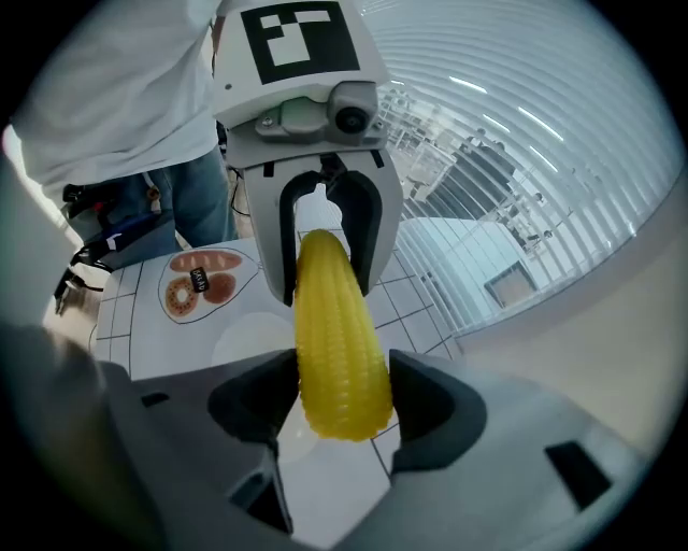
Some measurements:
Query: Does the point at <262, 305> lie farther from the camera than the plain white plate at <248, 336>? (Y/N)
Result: Y.
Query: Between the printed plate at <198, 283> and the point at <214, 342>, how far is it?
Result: Approx. 9.2 cm.
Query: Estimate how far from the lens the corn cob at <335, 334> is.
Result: Approx. 8.6 cm.
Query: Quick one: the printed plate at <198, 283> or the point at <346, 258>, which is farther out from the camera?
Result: The printed plate at <198, 283>.
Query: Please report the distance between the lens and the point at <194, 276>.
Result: Approx. 19.2 cm.
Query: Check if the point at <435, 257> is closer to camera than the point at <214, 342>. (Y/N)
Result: N.
